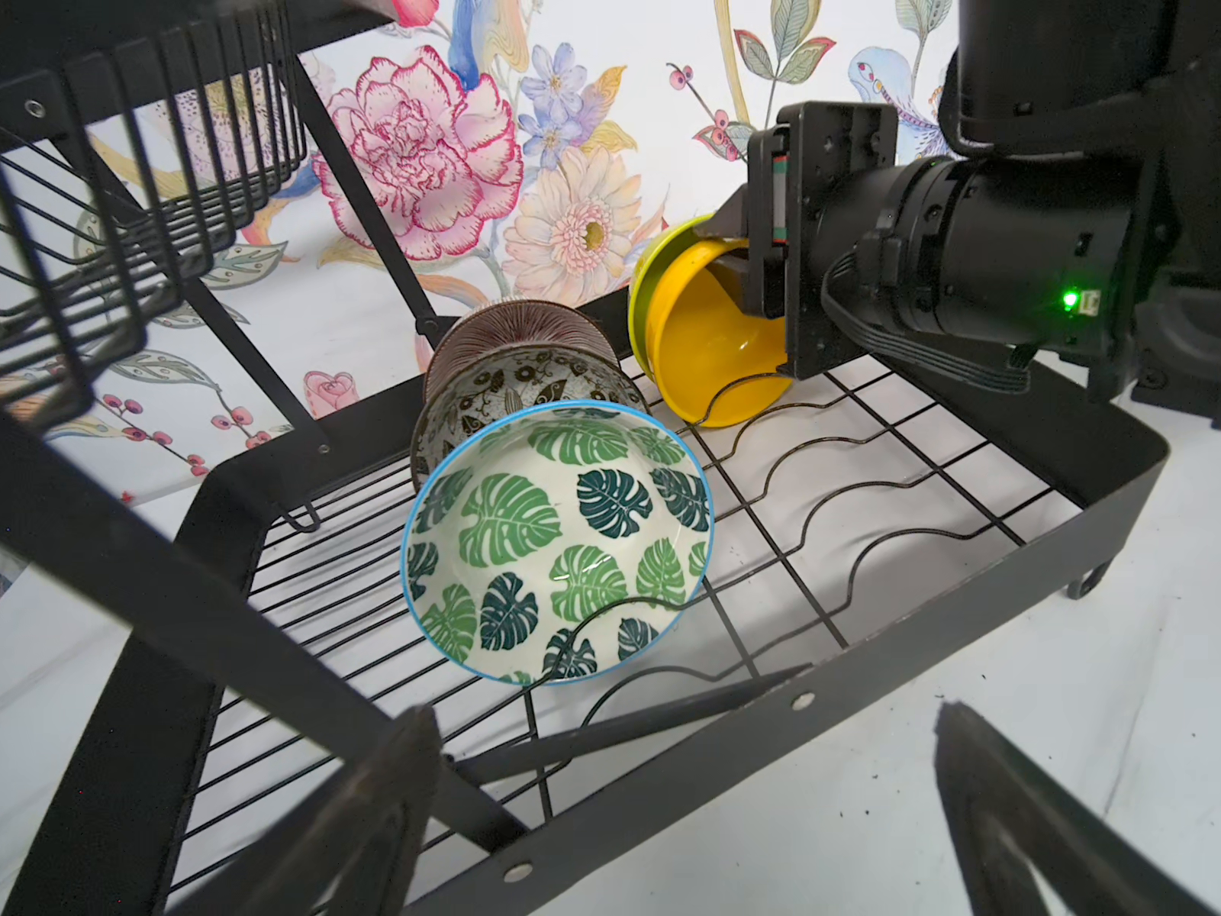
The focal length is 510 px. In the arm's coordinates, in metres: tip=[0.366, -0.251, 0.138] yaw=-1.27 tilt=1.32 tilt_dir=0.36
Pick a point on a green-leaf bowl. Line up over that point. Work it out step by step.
Green-leaf bowl: at (560, 523)
Going straight down, the gripper lands at: (761, 895)
Gap right in the picture ≈ -0.078 m
Gap up in the picture ≈ 0.130 m
Picture right, in the arm's axes = (cos(yaw), sin(yaw)) = (cos(-1.27), sin(-1.27)) = (0.296, -0.955)
Picture up, in the arm's axes = (-sin(yaw), cos(yaw)) = (0.955, 0.296)
Move = gap right · picture right + gap up · picture up = -0.078 · (0.296, -0.955) + 0.130 · (0.955, 0.296) = (0.101, 0.113) m
Goal = tip + move = (0.366, -0.251) + (0.101, 0.113) = (0.467, -0.138) m
Distance to move = √(0.101² + 0.113²) = 0.152 m
Lined up before moving (within 0.02 m)? 0.152 ≥ 0.02, so no
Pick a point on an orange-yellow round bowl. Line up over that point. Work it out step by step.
Orange-yellow round bowl: at (713, 345)
Going straight down, the gripper lands at: (761, 895)
Gap right in the picture ≈ 0.004 m
Gap up in the picture ≈ 0.250 m
Picture right, in the arm's axes = (cos(yaw), sin(yaw)) = (cos(-1.27), sin(-1.27)) = (0.296, -0.955)
Picture up, in the arm's axes = (-sin(yaw), cos(yaw)) = (0.955, 0.296)
Move = gap right · picture right + gap up · picture up = 0.004 · (0.296, -0.955) + 0.250 · (0.955, 0.296) = (0.240, 0.070) m
Goal = tip + move = (0.366, -0.251) + (0.240, 0.070) = (0.606, -0.181) m
Distance to move = √(0.240² + 0.070²) = 0.250 m
Lined up before moving (within 0.02 m)? 0.250 ≥ 0.02, so no
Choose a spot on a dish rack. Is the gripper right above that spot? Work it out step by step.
Dish rack: at (916, 501)
Going straight down, the gripper lands at: (761, 895)
Gap right in the picture ≈ 0.094 m
Gap up in the picture ≈ 0.132 m
Picture right, in the arm's axes = (cos(yaw), sin(yaw)) = (cos(-1.27), sin(-1.27)) = (0.296, -0.955)
Picture up, in the arm's axes = (-sin(yaw), cos(yaw)) = (0.955, 0.296)
Move = gap right · picture right + gap up · picture up = 0.094 · (0.296, -0.955) + 0.132 · (0.955, 0.296) = (0.154, -0.051) m
Goal = tip + move = (0.366, -0.251) + (0.154, -0.051) = (0.520, -0.302) m
Distance to move = √(0.154² + (-0.051)²) = 0.162 m
Lined up (within 0.02 m)? 0.162 ≥ 0.02, so no
